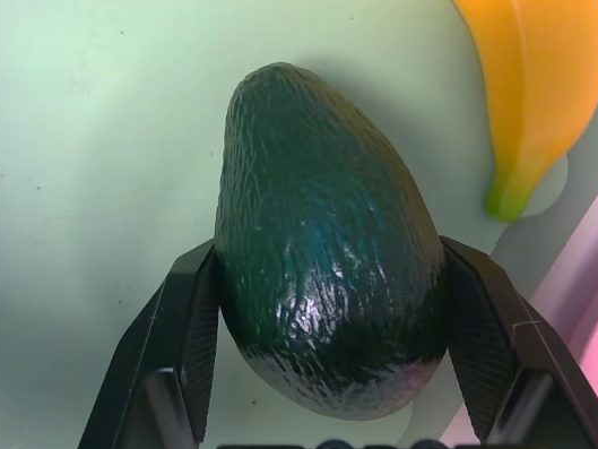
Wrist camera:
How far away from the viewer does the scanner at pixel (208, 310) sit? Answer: I can't spot any scanner.
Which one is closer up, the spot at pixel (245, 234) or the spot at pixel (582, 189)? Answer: Of the spot at pixel (582, 189) and the spot at pixel (245, 234), the one nearer the lens is the spot at pixel (245, 234).
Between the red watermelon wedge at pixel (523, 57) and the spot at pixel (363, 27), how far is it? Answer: I don't see a red watermelon wedge.
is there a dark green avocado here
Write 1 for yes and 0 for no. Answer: 1
